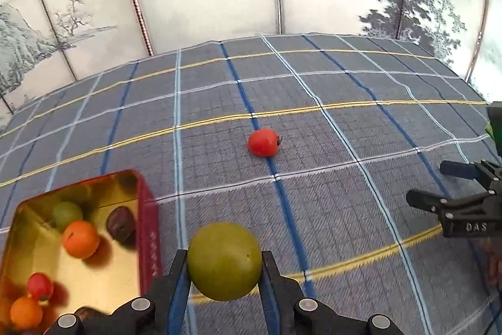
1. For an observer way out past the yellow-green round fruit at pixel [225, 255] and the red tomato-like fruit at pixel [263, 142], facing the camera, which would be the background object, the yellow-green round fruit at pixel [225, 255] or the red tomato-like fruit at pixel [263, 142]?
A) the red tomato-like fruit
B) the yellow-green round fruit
B
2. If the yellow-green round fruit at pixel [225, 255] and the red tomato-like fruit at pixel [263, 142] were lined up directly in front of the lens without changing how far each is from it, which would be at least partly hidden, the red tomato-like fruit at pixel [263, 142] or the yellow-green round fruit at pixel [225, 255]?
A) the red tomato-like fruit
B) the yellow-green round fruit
A
